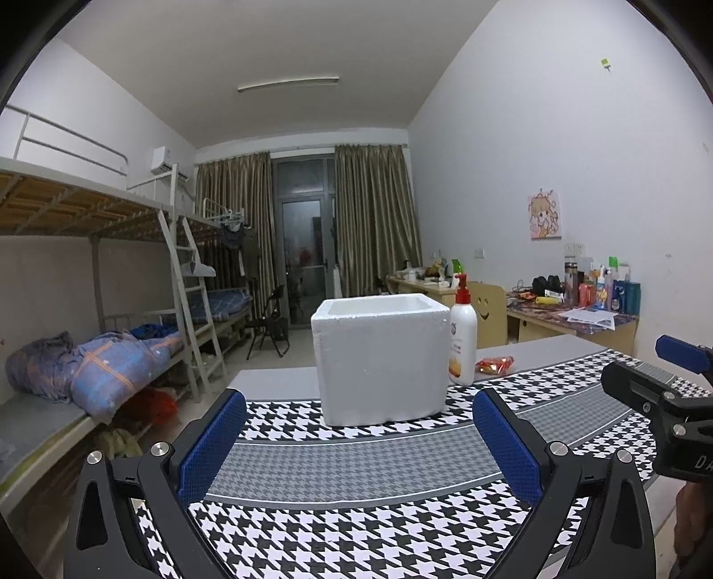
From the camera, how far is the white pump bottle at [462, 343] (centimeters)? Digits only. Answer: 44.3
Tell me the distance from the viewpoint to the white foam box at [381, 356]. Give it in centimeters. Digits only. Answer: 34.2
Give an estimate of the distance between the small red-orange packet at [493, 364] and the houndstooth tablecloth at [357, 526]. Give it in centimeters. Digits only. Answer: 40.6
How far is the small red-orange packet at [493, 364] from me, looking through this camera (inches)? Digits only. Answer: 19.1
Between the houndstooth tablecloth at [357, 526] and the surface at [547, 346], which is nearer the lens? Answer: houndstooth tablecloth at [357, 526]
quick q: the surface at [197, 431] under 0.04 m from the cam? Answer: No
